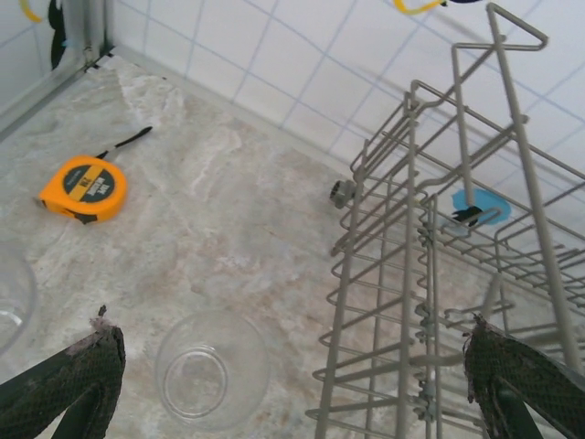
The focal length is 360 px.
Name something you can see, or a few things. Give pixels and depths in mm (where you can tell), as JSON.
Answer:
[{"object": "orange tape measure", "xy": [82, 187], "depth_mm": 310}, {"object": "clear cup", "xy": [210, 366]}]

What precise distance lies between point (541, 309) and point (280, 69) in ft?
1.583

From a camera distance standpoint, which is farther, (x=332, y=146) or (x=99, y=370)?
(x=332, y=146)

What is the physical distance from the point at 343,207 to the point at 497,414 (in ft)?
1.132

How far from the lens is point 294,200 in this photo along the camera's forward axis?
42.4 cm

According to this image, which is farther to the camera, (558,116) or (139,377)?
(558,116)

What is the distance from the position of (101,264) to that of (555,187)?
1.762ft

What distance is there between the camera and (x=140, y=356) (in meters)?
0.281

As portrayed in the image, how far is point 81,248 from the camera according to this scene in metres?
0.305

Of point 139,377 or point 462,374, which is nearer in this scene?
point 139,377

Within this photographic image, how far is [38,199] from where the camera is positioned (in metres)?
0.311

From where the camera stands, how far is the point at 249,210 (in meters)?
0.391

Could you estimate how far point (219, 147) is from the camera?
42.1cm

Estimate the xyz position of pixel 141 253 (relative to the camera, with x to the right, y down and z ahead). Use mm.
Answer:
(-136, 29, 322)

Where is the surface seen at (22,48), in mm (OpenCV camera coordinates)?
(-280, -180, 369)

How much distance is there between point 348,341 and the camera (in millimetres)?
358

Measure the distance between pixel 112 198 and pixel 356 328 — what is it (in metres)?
0.266

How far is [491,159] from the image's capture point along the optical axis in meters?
0.456
